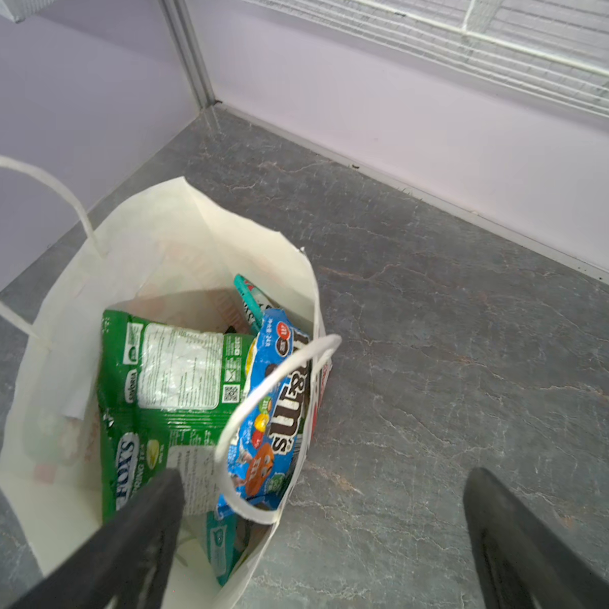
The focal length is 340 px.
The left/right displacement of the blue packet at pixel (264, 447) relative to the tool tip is 36 millimetres left.
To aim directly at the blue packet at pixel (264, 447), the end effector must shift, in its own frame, down.
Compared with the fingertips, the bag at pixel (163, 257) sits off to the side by 127 millimetres left.
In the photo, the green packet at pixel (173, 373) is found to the left of the gripper.
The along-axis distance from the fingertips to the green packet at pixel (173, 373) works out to 134 millimetres.
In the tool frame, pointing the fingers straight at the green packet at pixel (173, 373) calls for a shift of 105 millimetres left and 70 millimetres down.
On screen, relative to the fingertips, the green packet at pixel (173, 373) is higher.
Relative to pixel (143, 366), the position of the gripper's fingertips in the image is lower.
